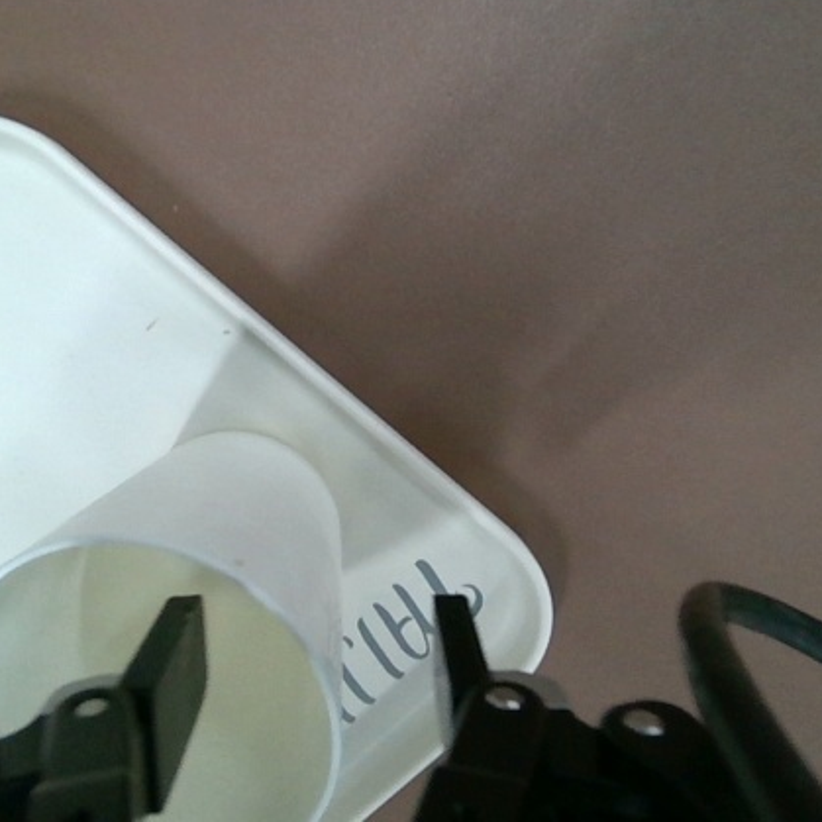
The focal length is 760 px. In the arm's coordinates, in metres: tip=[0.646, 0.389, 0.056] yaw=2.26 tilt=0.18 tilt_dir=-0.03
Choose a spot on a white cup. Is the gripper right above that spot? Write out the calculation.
White cup: at (228, 518)
Where the gripper would land: (328, 583)
Gap right in the image ≈ -0.017 m
Gap up in the image ≈ 0.027 m
Image right, in the arm's axes = (cos(yaw), sin(yaw)) = (cos(2.26), sin(2.26)) = (-0.636, 0.772)
Image up, in the arm's axes = (-sin(yaw), cos(yaw)) = (-0.772, -0.636)
Move = gap right × image right + gap up × image up = -0.017 × (-0.636, 0.772) + 0.027 × (-0.772, -0.636) = (-0.010, -0.030) m
Target = tip + move = (0.646, 0.389) + (-0.010, -0.030) = (0.636, 0.359) m
Distance to move = √((-0.010)² + (-0.030)²) = 0.032 m
Lined up (within 0.02 m)? 0.032 ≥ 0.02, so no
